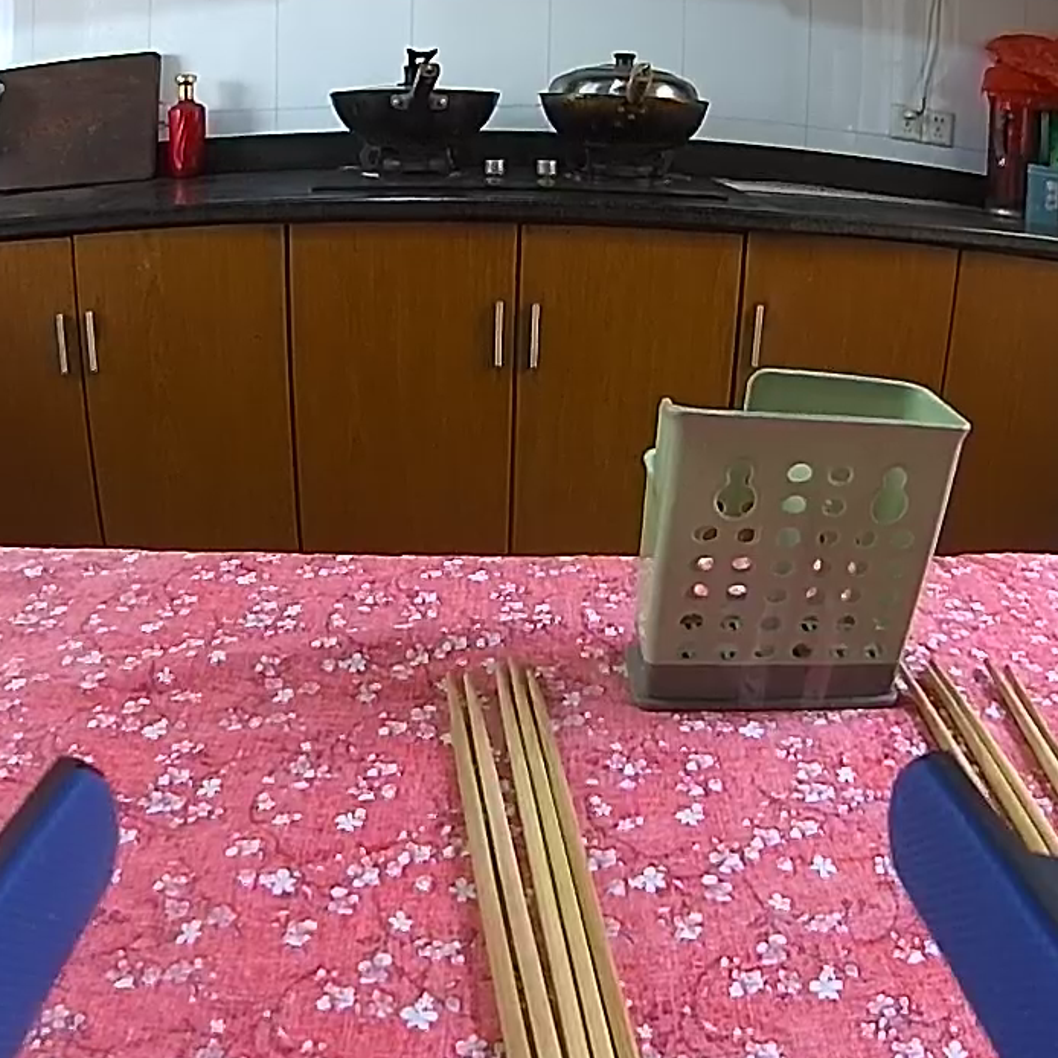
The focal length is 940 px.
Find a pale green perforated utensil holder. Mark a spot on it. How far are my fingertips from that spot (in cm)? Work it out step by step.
Where the fingertips would meet: pixel (505, 753), depth: about 13.1 cm
Pale green perforated utensil holder: pixel (787, 551), depth: about 39.0 cm
Forward = object depth - fingertip depth = 39.0 - 13.1 = 25.9 cm
Right of the fingertips: about 12.1 cm
Down from the fingertips: about -1.7 cm
Straight-line distance = sqrt(forward^2 + right^2 + down^2) = sqrt(25.9^2 + 12.1^2 + (-1.7)^2) = 28.6 cm
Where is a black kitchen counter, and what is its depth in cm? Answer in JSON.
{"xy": [208, 208], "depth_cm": 145.6}
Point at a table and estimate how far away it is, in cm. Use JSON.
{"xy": [55, 673], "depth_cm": 41.4}
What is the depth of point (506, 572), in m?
0.543
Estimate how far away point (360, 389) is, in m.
1.585
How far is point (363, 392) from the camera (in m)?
1.588
